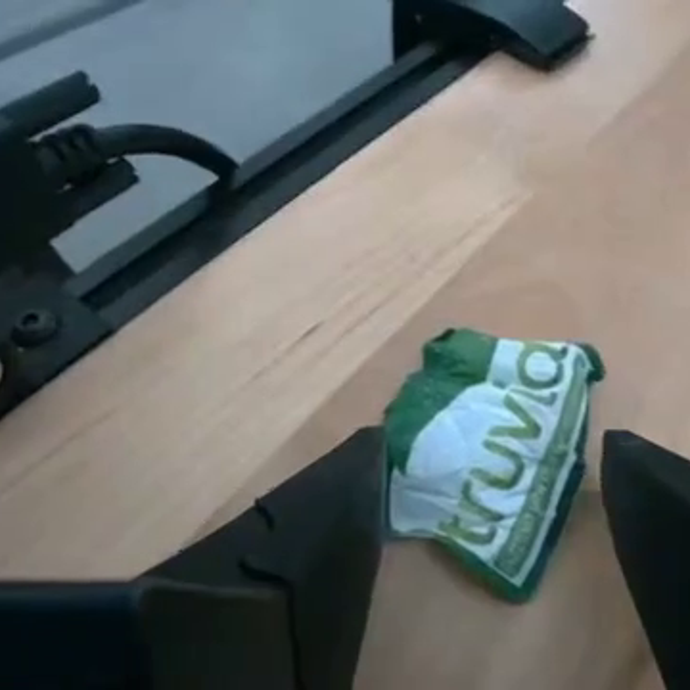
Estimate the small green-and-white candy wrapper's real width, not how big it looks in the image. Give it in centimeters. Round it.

Approx. 3cm

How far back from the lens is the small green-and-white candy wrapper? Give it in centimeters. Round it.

Approx. 10cm

